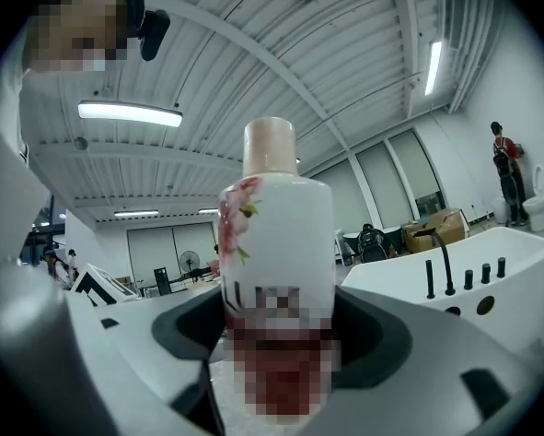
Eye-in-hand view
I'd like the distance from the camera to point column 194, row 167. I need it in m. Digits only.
2.82
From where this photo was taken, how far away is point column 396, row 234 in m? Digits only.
2.37
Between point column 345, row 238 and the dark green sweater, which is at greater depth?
Dark green sweater not visible
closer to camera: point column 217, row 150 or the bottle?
bottle
